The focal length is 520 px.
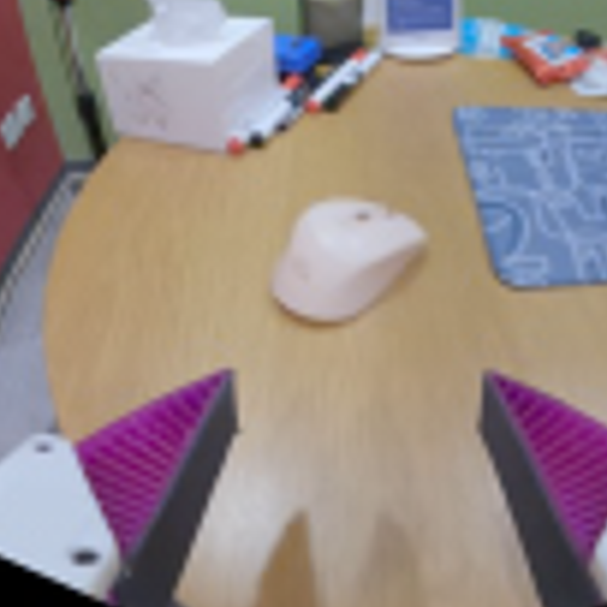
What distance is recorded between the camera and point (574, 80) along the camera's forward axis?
52.5cm

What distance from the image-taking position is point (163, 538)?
0.100 metres

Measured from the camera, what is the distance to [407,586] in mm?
221

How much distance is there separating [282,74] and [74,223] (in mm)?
290

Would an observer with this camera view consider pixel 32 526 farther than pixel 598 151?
No

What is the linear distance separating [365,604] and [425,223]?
0.904ft

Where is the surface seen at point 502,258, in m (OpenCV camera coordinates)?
(0.140, -0.028, 0.349)

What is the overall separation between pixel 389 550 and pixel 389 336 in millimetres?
136

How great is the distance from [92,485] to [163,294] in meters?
0.266

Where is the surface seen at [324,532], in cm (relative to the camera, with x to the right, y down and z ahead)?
(0.7, 11.7, 24.5)

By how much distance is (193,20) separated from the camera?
1.353ft

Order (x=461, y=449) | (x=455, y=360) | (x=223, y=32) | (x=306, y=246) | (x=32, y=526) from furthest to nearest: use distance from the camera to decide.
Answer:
1. (x=223, y=32)
2. (x=306, y=246)
3. (x=455, y=360)
4. (x=461, y=449)
5. (x=32, y=526)

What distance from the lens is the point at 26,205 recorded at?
4.939ft

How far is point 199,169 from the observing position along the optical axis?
0.456 m

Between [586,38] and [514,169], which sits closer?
[514,169]

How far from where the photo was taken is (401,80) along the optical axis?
0.548 m

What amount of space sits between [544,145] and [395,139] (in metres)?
0.144

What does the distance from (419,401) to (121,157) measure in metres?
0.370

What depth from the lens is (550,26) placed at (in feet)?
4.072

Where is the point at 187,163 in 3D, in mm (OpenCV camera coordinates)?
(-110, -126, 464)

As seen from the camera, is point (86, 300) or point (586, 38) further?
point (586, 38)

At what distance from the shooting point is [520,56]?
0.550m

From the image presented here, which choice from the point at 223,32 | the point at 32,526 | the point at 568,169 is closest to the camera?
the point at 32,526
